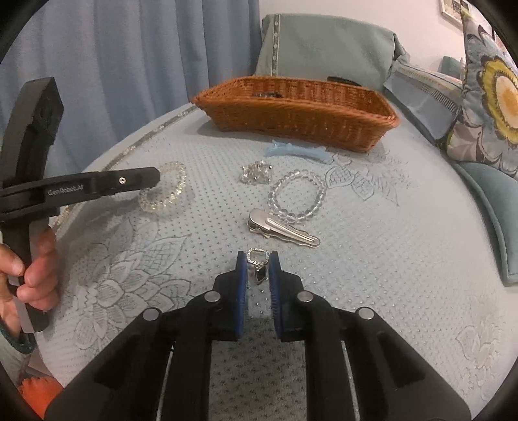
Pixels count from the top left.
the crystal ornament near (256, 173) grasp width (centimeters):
3.3
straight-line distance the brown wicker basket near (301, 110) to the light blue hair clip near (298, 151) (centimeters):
4.8
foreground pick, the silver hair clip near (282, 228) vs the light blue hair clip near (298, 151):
silver hair clip
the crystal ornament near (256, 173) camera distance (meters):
0.208
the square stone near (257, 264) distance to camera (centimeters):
12.8
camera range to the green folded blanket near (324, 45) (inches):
30.4
